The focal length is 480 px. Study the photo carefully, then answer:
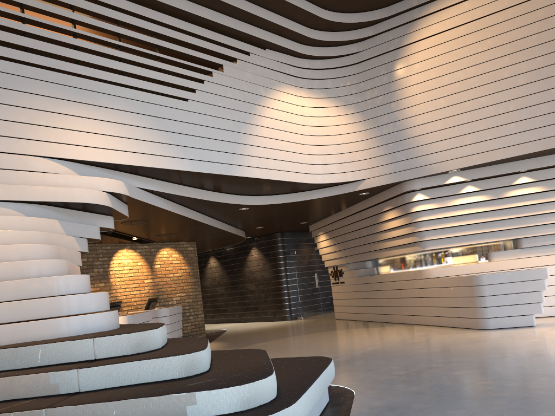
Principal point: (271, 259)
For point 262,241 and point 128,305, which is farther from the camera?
point 262,241

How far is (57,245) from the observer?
207 inches

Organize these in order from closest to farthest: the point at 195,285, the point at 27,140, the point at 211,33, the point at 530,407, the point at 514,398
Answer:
the point at 530,407 < the point at 514,398 < the point at 27,140 < the point at 211,33 < the point at 195,285

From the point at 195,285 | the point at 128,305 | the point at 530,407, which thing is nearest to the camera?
the point at 530,407

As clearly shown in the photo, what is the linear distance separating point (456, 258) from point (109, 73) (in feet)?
22.5

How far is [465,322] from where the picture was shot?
821cm

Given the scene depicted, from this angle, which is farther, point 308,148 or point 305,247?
point 305,247

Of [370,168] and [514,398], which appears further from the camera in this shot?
[370,168]

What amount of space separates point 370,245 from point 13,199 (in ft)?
24.7

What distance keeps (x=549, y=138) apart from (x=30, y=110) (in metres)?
7.20

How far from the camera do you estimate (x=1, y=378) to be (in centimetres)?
328

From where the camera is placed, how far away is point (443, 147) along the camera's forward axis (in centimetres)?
810

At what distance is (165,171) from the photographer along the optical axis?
6.71 meters

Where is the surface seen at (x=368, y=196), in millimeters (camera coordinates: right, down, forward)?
(1998, -1296, 9857)

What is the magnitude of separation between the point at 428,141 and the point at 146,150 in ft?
15.7

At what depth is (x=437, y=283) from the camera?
8841 mm

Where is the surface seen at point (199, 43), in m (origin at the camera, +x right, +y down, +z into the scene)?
(-1.10, -3.29, 7.26)

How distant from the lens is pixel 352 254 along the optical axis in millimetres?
11608

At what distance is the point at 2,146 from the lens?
5.11m

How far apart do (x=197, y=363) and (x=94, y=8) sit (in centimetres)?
508

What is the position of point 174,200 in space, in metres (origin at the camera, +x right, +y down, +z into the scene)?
(-1.60, -0.98, 7.85)

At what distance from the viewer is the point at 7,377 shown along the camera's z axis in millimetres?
3283

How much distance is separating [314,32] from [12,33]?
5050mm
